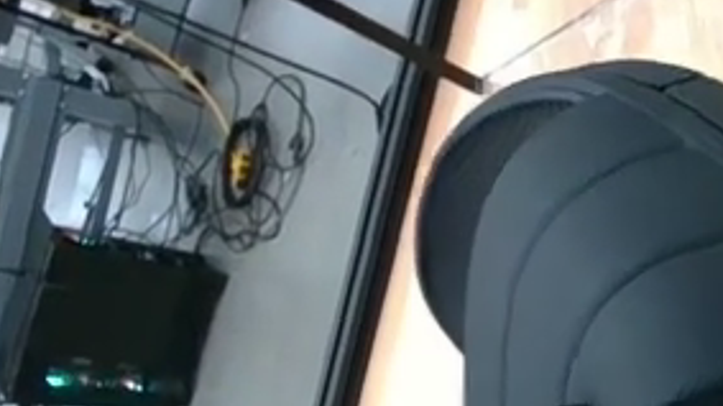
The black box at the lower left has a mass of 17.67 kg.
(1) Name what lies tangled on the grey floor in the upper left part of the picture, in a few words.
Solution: a tangle of cables
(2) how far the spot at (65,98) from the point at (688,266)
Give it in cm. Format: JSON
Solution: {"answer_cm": 281}
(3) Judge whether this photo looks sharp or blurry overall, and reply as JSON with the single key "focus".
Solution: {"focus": "blurry"}
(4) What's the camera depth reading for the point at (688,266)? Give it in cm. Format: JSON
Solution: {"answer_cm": 10}
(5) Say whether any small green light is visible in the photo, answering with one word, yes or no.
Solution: Yes
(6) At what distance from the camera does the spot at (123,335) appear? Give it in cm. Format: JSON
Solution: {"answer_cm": 250}
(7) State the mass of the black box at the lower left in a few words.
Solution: 17.67 kg
